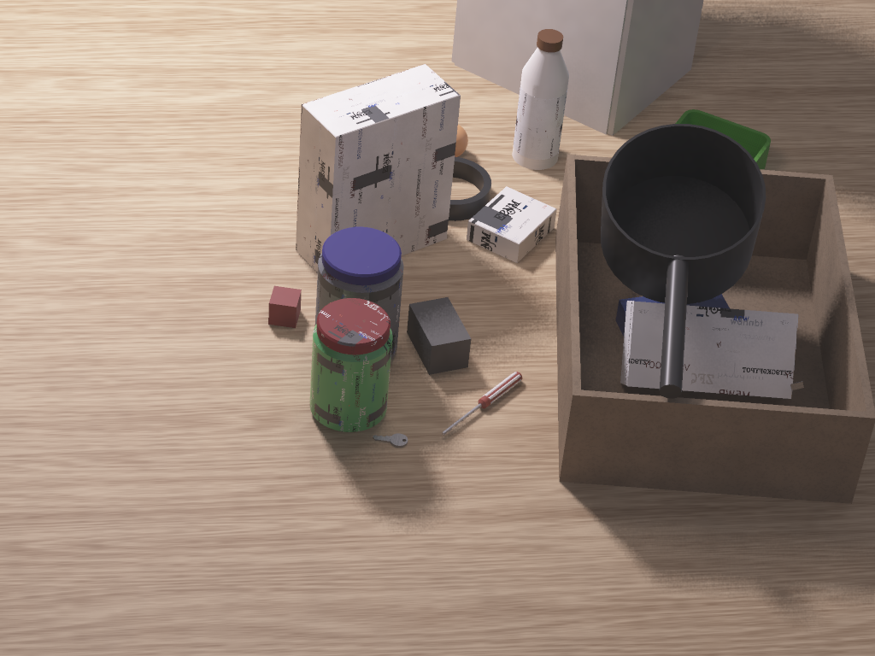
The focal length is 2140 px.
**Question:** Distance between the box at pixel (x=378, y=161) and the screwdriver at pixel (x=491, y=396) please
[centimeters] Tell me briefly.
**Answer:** From the box at pixel (x=378, y=161) to the screwdriver at pixel (x=491, y=396) it is 29 cm.

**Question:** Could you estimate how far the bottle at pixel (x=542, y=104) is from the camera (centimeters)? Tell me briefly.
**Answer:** The camera is separated from the bottle at pixel (x=542, y=104) by 252 cm.

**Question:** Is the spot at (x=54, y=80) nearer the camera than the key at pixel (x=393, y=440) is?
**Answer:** No

